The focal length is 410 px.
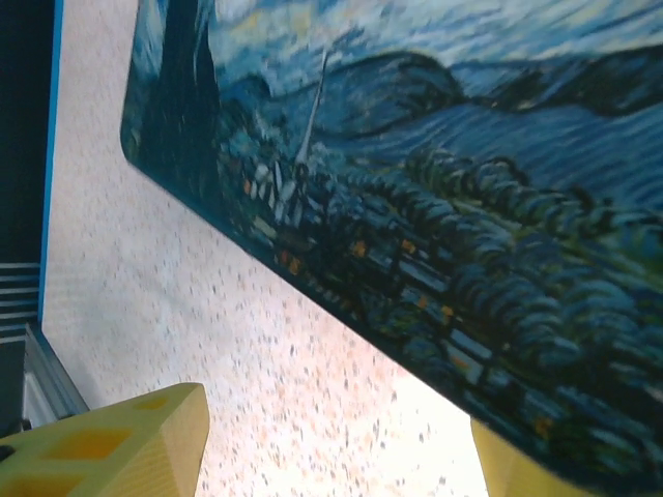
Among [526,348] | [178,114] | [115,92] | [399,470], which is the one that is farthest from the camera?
[115,92]

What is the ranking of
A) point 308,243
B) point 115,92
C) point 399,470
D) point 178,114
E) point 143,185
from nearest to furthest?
point 308,243 < point 178,114 < point 399,470 < point 143,185 < point 115,92

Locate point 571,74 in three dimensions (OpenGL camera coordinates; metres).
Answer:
(0.028, 0.021, -0.047)

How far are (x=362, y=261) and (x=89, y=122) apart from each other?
0.424 metres

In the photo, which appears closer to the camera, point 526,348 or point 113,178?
point 526,348

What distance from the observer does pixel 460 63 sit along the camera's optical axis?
5.7 cm

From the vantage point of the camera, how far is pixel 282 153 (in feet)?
0.274

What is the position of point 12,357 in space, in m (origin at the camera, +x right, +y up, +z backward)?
(-0.460, -0.151, -0.577)

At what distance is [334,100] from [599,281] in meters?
0.051

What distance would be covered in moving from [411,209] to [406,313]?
1.6 centimetres

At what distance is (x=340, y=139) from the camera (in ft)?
0.239

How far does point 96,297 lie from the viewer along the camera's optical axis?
0.382 m

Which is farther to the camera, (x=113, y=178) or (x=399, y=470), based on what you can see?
(x=113, y=178)

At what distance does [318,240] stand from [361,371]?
10.4 cm

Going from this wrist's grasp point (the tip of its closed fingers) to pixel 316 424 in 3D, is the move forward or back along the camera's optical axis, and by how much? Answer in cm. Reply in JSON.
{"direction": "forward", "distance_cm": 9.1}

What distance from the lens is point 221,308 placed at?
0.779ft

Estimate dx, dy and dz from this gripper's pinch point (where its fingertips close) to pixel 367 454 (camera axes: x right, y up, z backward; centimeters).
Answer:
(1.3, -4.8, -7.2)

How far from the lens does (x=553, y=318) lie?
0.049 m

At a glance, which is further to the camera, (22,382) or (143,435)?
(22,382)

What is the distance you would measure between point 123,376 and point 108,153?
19.5 centimetres

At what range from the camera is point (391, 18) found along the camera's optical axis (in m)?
0.065

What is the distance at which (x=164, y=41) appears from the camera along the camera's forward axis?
0.117 meters

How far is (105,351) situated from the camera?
0.368 meters

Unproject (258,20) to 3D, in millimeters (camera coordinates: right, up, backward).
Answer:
(-16, 51, -88)

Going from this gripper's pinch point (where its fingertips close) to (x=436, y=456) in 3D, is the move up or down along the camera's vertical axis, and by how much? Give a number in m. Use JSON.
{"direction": "down", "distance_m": 0.038}

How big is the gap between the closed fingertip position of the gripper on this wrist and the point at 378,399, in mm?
74

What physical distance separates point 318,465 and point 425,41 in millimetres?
179
